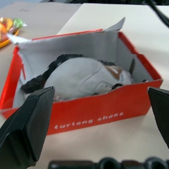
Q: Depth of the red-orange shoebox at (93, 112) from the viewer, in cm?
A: about 18.6 centimeters
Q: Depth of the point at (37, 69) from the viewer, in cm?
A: about 27.2 centimeters
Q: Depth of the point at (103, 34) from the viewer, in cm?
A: about 26.1 centimeters
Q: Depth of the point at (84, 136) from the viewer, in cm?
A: about 20.8 centimeters
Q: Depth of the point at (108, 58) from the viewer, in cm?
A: about 29.1 centimeters
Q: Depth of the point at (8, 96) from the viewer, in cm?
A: about 17.2 centimeters
